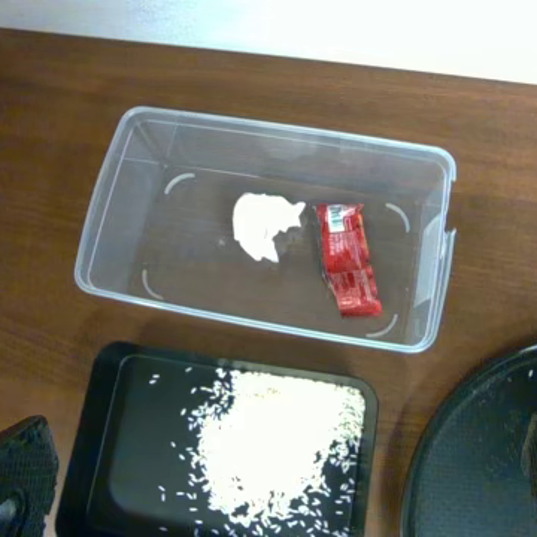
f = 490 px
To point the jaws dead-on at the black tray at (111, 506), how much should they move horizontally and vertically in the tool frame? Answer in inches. Left: 6.9 inches; down: 13.2 inches.
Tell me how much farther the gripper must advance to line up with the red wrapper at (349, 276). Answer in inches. 14.6 inches.
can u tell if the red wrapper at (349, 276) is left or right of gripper Right.
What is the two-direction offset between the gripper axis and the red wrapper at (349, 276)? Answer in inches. Right: 2.2 inches; down: 6.0 inches.
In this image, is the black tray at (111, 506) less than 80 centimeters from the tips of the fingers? Yep.
